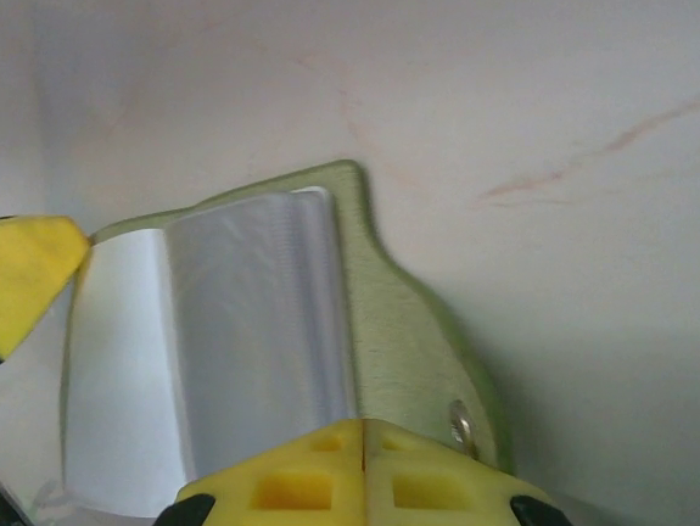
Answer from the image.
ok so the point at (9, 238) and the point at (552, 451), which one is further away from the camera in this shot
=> the point at (9, 238)
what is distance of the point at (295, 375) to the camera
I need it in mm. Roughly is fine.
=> 121 mm
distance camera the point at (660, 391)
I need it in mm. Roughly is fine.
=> 75 mm
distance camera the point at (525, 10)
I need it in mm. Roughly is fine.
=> 84 mm
